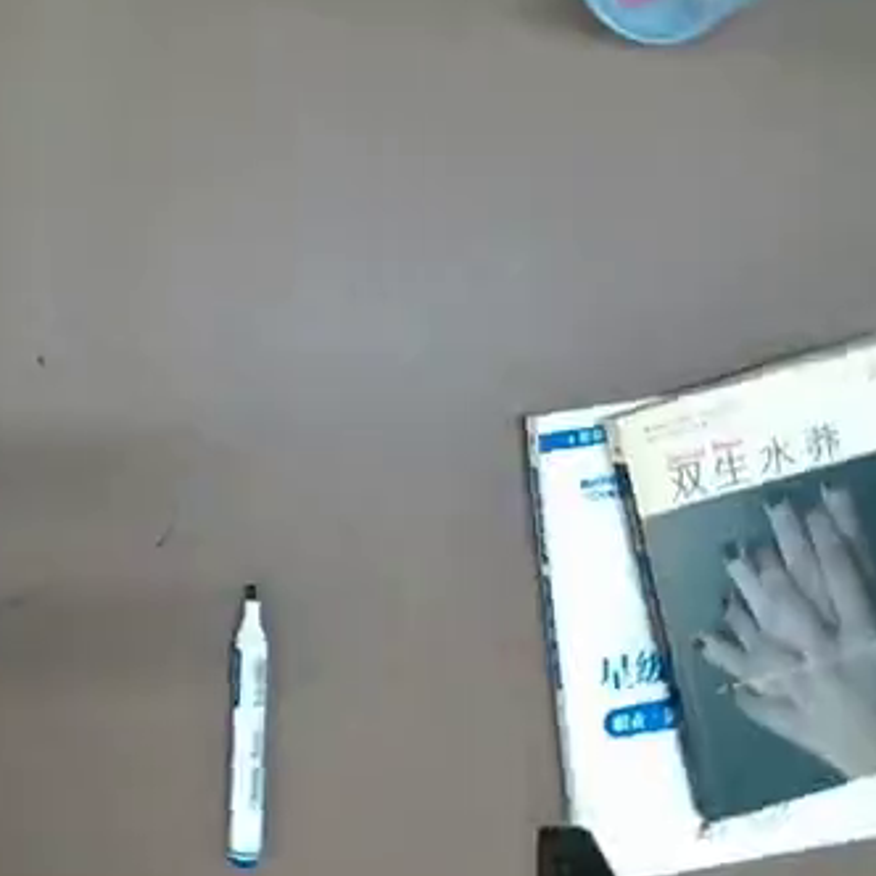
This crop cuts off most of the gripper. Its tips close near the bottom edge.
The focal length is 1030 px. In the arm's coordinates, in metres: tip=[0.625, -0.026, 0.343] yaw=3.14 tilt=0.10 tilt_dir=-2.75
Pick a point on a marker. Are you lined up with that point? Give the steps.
Marker: pixel (249, 742)
Spot straight below the gripper: (220, 539)
Gap right in the image ≈ 0.012 m
Gap up in the image ≈ -0.098 m
Image right, in the arm's axes = (cos(yaw), sin(yaw)) = (cos(3.14), sin(3.14)) = (-1.000, 0.002)
Image up, in the arm's axes = (-sin(yaw), cos(yaw)) = (-0.002, -1.000)
Move = gap right · image right + gap up · image up = 0.012 · (-1.000, 0.002) + (-0.098) · (-0.002, -1.000) = (-0.012, 0.098) m
New position = tip + move = (0.625, -0.026) + (-0.012, 0.098) = (0.613, 0.072) m
Length of the move = √((-0.012)² + 0.098²) = 0.099 m
Lined up (within 0.02 m)? 0.099 ≥ 0.02, so no
